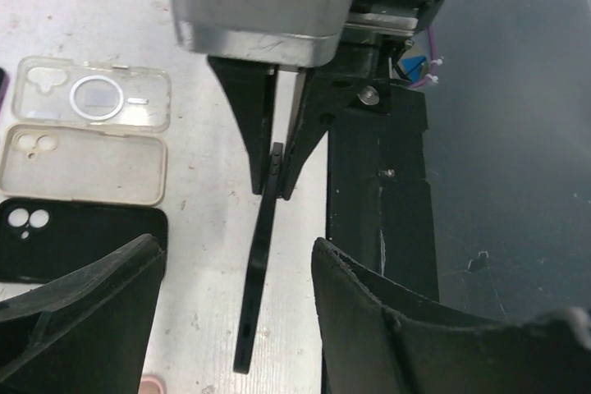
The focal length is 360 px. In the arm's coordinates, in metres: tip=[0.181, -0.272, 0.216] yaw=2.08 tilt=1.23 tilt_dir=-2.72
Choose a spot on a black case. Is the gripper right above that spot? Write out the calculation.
Black case: pixel (77, 242)
Where the gripper would land: (192, 288)
Gap right in the image ≈ -0.108 m
Gap up in the image ≈ 0.038 m
Image right, in the arm's axes = (cos(yaw), sin(yaw)) = (cos(2.08), sin(2.08)) = (-0.487, 0.873)
Image up, in the arm's axes = (-sin(yaw), cos(yaw)) = (-0.873, -0.487)
Move = gap right × image right + gap up × image up = -0.108 × (-0.487, 0.873) + 0.038 × (-0.873, -0.487) = (0.019, -0.113) m
Target = tip + move = (0.181, -0.272) + (0.019, -0.113) = (0.200, -0.385) m
Distance to move = √(0.019² + (-0.113)²) = 0.115 m
Lined up (within 0.02 m)? 0.115 ≥ 0.02, so no
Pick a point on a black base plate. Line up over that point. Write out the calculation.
Black base plate: pixel (384, 206)
Where the gripper would land: (192, 288)
Gap right in the image ≈ 0.217 m
Gap up in the image ≈ 0.100 m
Image right, in the arm's axes = (cos(yaw), sin(yaw)) = (cos(2.08), sin(2.08)) = (-0.487, 0.873)
Image up, in the arm's axes = (-sin(yaw), cos(yaw)) = (-0.873, -0.487)
Move = gap right × image right + gap up × image up = 0.217 × (-0.487, 0.873) + 0.100 × (-0.873, -0.487) = (-0.193, 0.141) m
Target = tip + move = (0.181, -0.272) + (-0.193, 0.141) = (-0.012, -0.131) m
Distance to move = √((-0.193)² + 0.141²) = 0.239 m
Lined up already (within 0.02 m)? 0.239 ≥ 0.02, so no
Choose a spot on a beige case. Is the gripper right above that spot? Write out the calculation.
Beige case: pixel (80, 165)
Where the gripper would land: (192, 288)
Gap right in the image ≈ -0.117 m
Gap up in the image ≈ 0.115 m
Image right, in the arm's axes = (cos(yaw), sin(yaw)) = (cos(2.08), sin(2.08)) = (-0.487, 0.873)
Image up, in the arm's axes = (-sin(yaw), cos(yaw)) = (-0.873, -0.487)
Move = gap right × image right + gap up × image up = -0.117 × (-0.487, 0.873) + 0.115 × (-0.873, -0.487) = (-0.043, -0.158) m
Target = tip + move = (0.181, -0.272) + (-0.043, -0.158) = (0.138, -0.430) m
Distance to move = √((-0.043)² + (-0.158)²) = 0.164 m
Lined up (within 0.02 m)? 0.164 ≥ 0.02, so no
